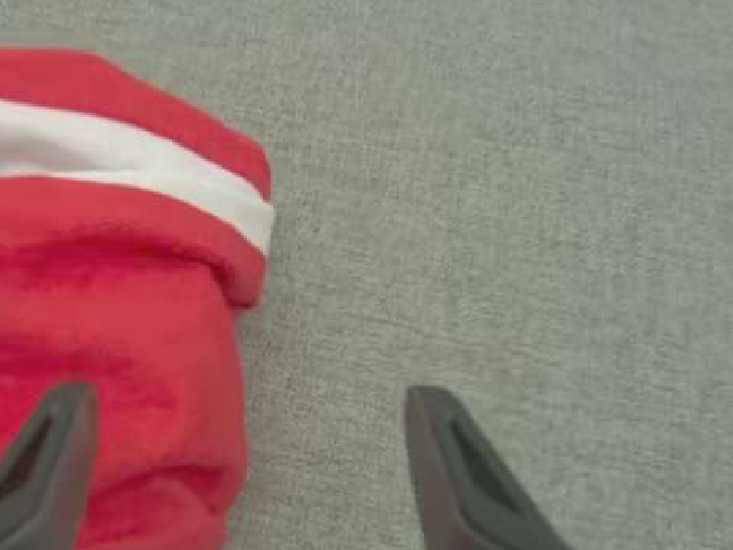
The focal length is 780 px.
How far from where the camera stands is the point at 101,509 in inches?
4.27

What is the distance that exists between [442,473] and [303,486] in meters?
0.063

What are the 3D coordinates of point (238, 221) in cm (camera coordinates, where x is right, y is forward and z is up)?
(-2.3, 14.0, 1.0)

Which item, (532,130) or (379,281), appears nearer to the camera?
(379,281)

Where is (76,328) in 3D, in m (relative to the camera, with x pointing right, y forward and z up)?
(-0.044, 0.112, -0.008)

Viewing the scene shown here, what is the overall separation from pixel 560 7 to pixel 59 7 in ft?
0.480

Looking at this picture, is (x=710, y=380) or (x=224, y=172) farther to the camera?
(x=710, y=380)

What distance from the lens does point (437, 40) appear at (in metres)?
0.229

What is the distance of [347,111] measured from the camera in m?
0.206

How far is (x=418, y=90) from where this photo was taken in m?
0.215

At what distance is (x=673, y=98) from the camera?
0.229 meters

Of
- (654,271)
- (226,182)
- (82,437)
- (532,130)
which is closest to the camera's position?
(82,437)

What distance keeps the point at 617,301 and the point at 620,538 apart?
0.054 m

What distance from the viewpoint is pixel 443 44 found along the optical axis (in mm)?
228

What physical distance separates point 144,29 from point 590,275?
0.133m

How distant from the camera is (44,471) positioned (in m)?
0.083

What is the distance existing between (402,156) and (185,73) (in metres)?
0.062

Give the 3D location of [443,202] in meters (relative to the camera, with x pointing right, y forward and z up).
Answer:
(0.018, 0.193, 0.017)

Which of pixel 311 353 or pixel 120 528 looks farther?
pixel 311 353

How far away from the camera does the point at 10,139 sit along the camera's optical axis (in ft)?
0.391

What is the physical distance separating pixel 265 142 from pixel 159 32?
0.051m

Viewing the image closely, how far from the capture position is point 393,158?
0.198 m

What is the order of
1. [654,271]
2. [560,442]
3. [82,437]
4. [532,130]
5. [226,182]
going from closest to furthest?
[82,437] < [226,182] < [560,442] < [654,271] < [532,130]
